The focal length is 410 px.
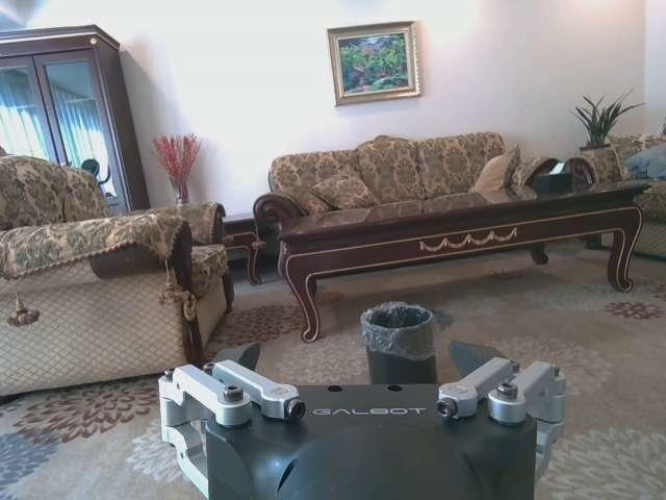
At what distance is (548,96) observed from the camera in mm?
3803

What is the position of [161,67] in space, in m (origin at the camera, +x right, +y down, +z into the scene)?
(-1.494, -1.631, 3.509)

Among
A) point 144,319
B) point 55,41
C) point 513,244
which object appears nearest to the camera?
point 144,319

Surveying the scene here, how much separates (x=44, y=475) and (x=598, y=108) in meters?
4.756

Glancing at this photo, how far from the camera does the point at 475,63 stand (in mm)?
3712

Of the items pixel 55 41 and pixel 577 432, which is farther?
pixel 55 41

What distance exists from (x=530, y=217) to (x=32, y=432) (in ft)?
6.914

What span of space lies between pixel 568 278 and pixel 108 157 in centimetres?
336.6

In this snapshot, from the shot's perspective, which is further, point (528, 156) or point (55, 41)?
point (528, 156)

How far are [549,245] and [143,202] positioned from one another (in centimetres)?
330.8

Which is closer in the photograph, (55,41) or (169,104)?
(55,41)

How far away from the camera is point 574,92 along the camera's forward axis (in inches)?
150.06

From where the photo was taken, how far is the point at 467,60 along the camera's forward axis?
370.4 cm

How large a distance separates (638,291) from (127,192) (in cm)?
345.5

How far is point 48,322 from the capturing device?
1528 mm

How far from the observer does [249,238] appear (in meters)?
2.987

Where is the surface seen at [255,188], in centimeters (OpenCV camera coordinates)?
(-72.7, -62.3, 374.8)

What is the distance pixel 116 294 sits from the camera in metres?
1.531

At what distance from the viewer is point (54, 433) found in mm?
1351

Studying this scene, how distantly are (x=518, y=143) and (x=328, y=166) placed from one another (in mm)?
1828

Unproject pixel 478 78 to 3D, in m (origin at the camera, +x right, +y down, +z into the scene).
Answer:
(1.311, -1.628, 3.736)

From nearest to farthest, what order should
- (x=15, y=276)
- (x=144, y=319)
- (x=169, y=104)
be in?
(x=15, y=276)
(x=144, y=319)
(x=169, y=104)

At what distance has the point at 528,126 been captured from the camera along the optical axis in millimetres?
3835
